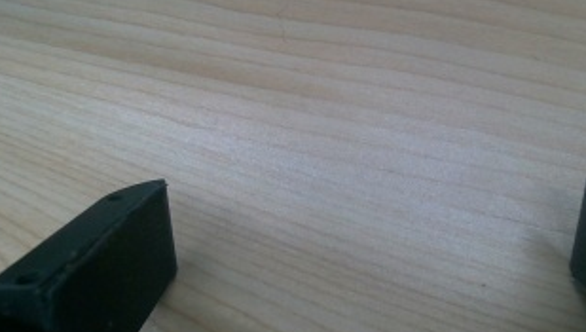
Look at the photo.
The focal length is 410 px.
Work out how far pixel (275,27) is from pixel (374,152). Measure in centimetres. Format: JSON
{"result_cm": 6.4}
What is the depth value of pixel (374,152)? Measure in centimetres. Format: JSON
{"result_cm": 13.7}
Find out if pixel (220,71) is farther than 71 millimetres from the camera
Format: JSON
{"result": true}
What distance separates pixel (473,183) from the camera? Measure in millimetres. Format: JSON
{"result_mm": 129}
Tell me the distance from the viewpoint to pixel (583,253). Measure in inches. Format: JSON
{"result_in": 3.4}
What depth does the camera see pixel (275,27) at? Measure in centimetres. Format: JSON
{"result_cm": 16.1}
